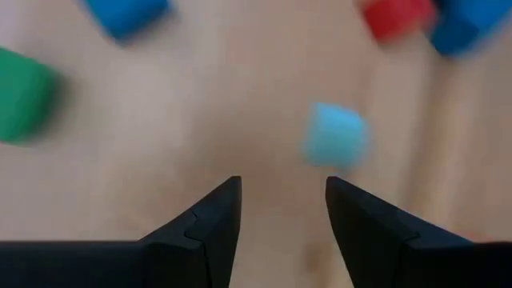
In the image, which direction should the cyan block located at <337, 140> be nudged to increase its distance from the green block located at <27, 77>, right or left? Right.
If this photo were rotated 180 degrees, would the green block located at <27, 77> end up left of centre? No.
